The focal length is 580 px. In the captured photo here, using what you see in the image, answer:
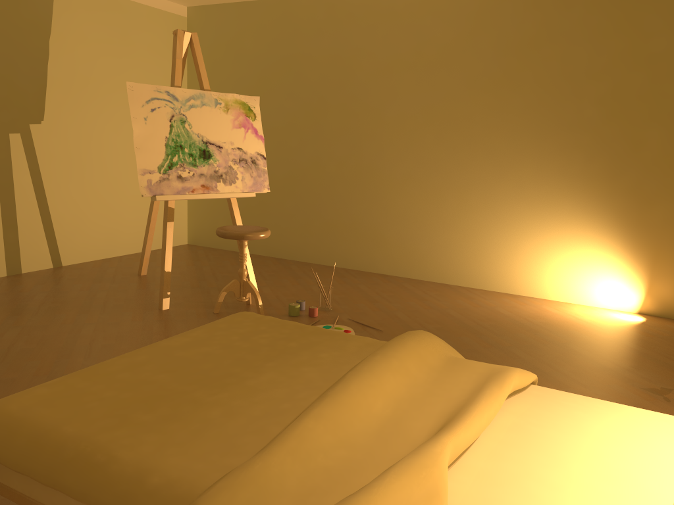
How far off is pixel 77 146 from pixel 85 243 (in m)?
0.84

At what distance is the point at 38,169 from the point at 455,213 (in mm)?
3365

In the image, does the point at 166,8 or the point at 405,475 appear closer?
the point at 405,475

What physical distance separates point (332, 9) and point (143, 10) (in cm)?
176

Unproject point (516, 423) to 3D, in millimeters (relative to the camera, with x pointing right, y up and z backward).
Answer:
(485, -464, -1578)

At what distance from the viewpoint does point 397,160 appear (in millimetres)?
4972

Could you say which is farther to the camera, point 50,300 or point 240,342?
point 50,300

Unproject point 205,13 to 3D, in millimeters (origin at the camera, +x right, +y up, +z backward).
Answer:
(-1292, 2343, -5717)

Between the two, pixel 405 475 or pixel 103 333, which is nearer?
pixel 405 475

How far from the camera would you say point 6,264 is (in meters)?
4.50

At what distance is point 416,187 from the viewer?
4921 mm

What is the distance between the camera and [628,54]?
404 centimetres

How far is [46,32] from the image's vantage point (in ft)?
14.9

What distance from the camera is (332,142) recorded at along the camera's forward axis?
17.2 feet

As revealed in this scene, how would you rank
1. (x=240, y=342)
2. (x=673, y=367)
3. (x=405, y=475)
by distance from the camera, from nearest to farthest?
(x=405, y=475) → (x=240, y=342) → (x=673, y=367)

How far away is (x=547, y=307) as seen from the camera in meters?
4.30

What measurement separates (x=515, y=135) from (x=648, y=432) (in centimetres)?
327

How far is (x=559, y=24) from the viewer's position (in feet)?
13.9

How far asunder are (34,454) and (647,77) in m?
4.23

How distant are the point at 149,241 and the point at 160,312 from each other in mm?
1053

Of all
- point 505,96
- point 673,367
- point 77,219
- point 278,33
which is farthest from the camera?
point 278,33

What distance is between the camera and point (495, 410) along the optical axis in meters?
1.52

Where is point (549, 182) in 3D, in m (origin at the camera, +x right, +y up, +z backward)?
(1.61, 0.53, -4.41)
